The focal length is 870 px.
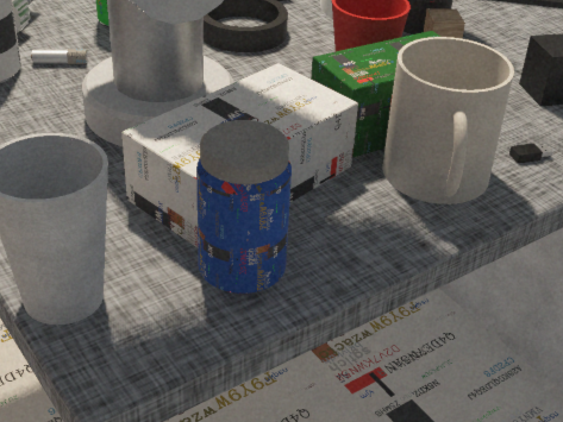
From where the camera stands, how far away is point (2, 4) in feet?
2.551

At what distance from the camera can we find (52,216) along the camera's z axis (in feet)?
1.671

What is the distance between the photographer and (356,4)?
33.61 inches

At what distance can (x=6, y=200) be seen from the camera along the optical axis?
0.502m

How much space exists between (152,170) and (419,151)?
0.675ft

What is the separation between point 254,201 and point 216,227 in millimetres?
35

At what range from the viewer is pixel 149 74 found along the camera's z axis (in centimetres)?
71.9

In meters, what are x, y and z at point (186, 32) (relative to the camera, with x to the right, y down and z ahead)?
(-0.077, -0.145, 0.709)

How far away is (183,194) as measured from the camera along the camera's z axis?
24.47 inches

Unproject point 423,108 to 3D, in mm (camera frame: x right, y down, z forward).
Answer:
(108, -78, 654)

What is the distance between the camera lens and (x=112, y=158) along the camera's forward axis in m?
0.728

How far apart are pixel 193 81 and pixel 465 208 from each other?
9.97 inches

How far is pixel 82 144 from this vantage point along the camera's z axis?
0.554 meters

